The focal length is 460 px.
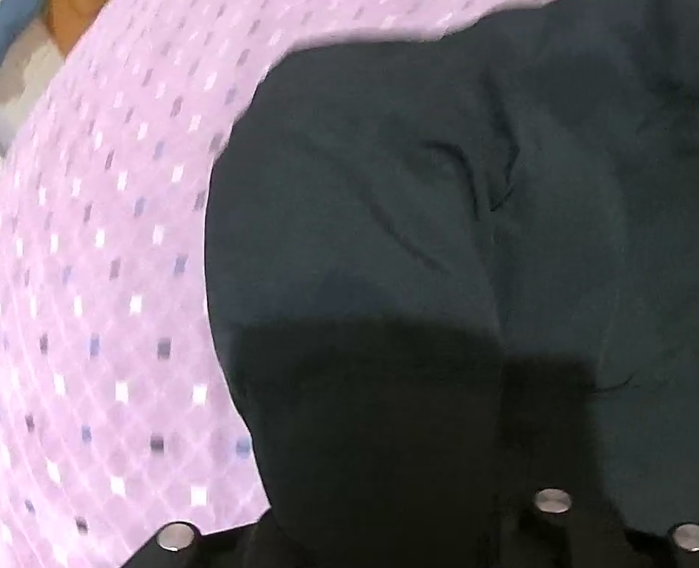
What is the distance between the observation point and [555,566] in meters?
0.065

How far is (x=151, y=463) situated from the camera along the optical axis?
0.190 meters

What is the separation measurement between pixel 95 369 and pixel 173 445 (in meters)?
0.070

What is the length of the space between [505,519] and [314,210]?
0.284 feet

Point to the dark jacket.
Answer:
[617, 246]

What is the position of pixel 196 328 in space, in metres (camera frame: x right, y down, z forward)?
(-0.076, 0.021, 0.218)

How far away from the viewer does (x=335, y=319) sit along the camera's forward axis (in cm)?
10.4

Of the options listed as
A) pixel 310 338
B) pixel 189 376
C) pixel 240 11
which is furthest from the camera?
pixel 240 11

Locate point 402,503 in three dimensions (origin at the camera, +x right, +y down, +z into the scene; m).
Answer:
(0.009, 0.042, 0.080)

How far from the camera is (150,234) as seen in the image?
0.254m

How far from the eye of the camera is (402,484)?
3.22 inches

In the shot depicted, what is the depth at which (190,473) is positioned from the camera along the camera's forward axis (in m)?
0.184

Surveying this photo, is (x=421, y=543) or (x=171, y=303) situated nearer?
(x=421, y=543)

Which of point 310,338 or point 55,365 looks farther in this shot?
point 55,365

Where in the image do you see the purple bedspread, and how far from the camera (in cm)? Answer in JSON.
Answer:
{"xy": [83, 305], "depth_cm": 24.1}

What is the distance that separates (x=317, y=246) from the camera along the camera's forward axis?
113mm

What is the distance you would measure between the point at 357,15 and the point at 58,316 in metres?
0.308

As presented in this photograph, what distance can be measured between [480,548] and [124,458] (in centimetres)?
18.4

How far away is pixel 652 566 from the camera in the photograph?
57 mm
